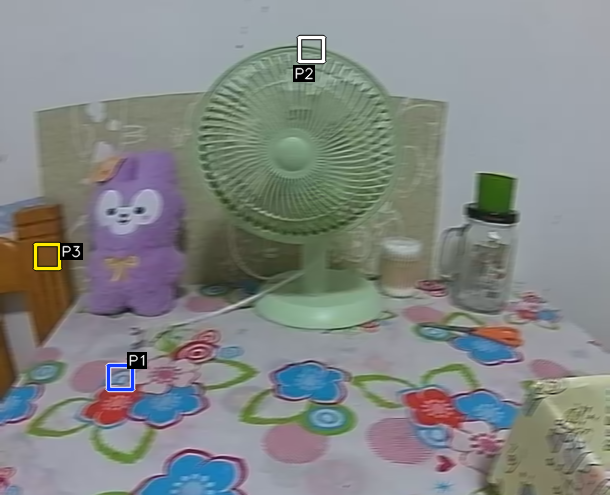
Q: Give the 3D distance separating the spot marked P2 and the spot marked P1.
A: 0.38 m
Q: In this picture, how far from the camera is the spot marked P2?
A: 0.48 m
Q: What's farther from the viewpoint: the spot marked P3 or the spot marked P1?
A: The spot marked P3
